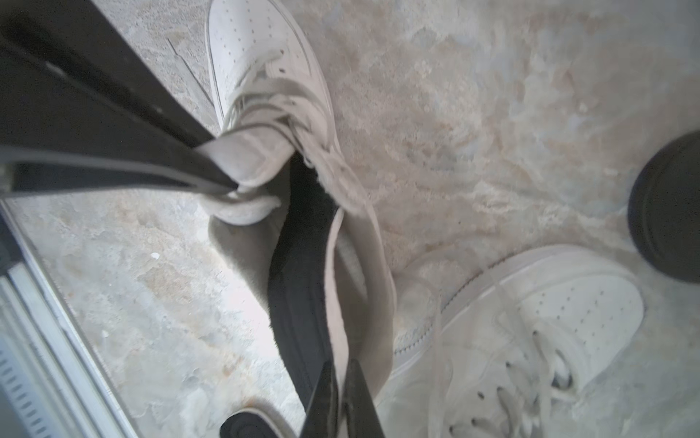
Prompt: How far into the scene is the point at x=222, y=367, counting from the camera (cm)? Tell me briefly.
Response: Roughly 26.2 centimetres.

Prompt: Tell me how far it is between the point at x=414, y=129 and the point at x=176, y=345. Report lengths in cm. Tell me briefly.
Response: Around 32.1 centimetres, point to point.

Prompt: How far back from the lens is the point at x=438, y=188 (cm)? Tell me briefly.
Response: The point at x=438, y=188 sits about 22.4 centimetres away.

Prompt: How far off is the point at x=222, y=367 from the point at x=438, y=188 (cm)? Tell me briefly.
Response: Straight line: 27.7 centimetres.

Prompt: Not the pixel distance, the real one: how far is the point at x=385, y=227 from the point at x=97, y=310 (cm)? Tell me briefly.
Response: They're about 33.1 centimetres apart.

Prompt: What is the distance between the camera and the point at x=151, y=48 (cm)? Tell me briefly.
Response: Looks like 24.8 centimetres.

